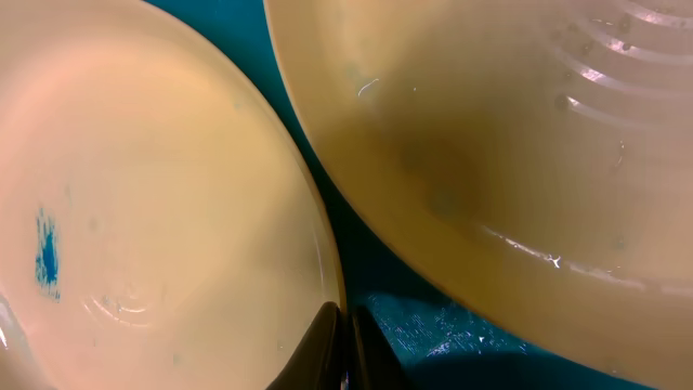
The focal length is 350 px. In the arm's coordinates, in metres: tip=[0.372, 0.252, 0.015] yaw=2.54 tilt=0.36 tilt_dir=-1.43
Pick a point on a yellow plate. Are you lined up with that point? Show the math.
Yellow plate: at (521, 141)
Where the gripper would land: (354, 298)
Gap right in the image ≈ 0.043 m
Gap up in the image ≈ 0.049 m
Image right, in the arm's axes = (cos(yaw), sin(yaw)) = (cos(2.54), sin(2.54)) = (-0.824, 0.566)
Image up, in the arm's axes = (-sin(yaw), cos(yaw)) = (-0.566, -0.824)
Move = gap right × image right + gap up × image up = 0.043 × (-0.824, 0.566) + 0.049 × (-0.566, -0.824) = (-0.063, -0.016) m
Goal = tip + move = (0.372, 0.252) + (-0.063, -0.016) = (0.309, 0.236) m
Length of the move = √((-0.063)² + (-0.016)²) = 0.065 m
Lined up (within 0.02 m)? 0.065 ≥ 0.02, so no
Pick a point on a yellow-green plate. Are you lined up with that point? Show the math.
Yellow-green plate: at (142, 218)
Where the gripper would land: (354, 298)
Gap right in the image ≈ -0.080 m
Gap up in the image ≈ 0.020 m
Image right, in the arm's axes = (cos(yaw), sin(yaw)) = (cos(2.54), sin(2.54)) = (-0.824, 0.566)
Image up, in the arm's axes = (-sin(yaw), cos(yaw)) = (-0.566, -0.824)
Move = gap right × image right + gap up × image up = -0.080 × (-0.824, 0.566) + 0.020 × (-0.566, -0.824) = (0.055, -0.062) m
Goal = tip + move = (0.372, 0.252) + (0.055, -0.062) = (0.427, 0.190) m
Length of the move = √(0.055² + (-0.062)²) = 0.083 m
Lined up (within 0.02 m)? 0.083 ≥ 0.02, so no
